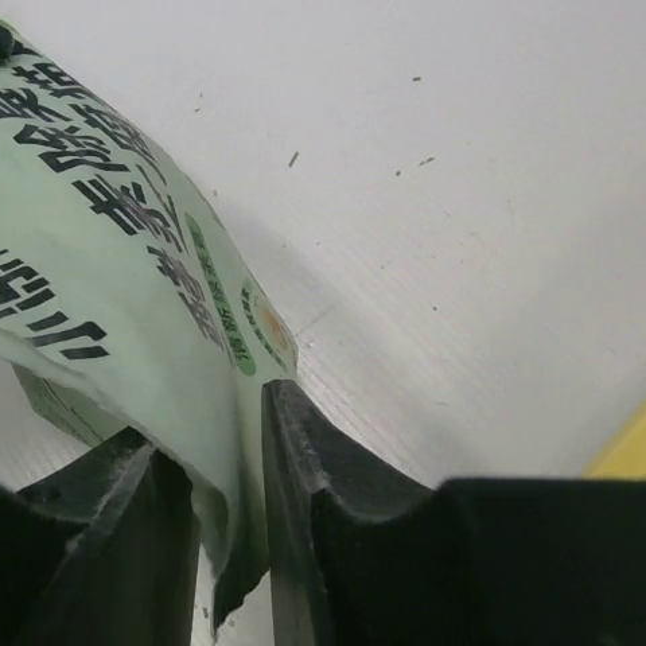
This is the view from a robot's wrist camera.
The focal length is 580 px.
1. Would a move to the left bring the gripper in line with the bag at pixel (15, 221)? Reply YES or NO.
YES
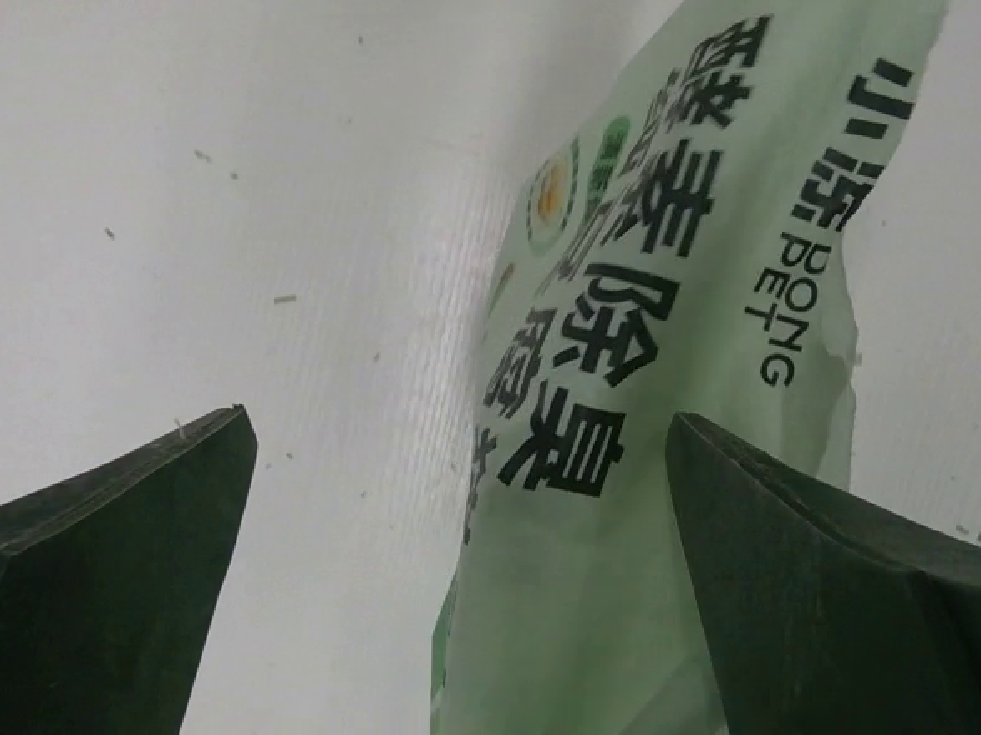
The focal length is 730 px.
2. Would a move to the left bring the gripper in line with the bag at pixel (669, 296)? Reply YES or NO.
NO
